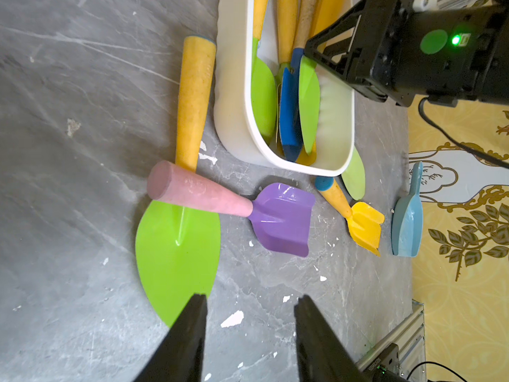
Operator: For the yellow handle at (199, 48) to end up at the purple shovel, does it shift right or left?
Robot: right
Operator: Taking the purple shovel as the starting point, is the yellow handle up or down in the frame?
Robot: up
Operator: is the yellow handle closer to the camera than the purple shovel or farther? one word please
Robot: closer
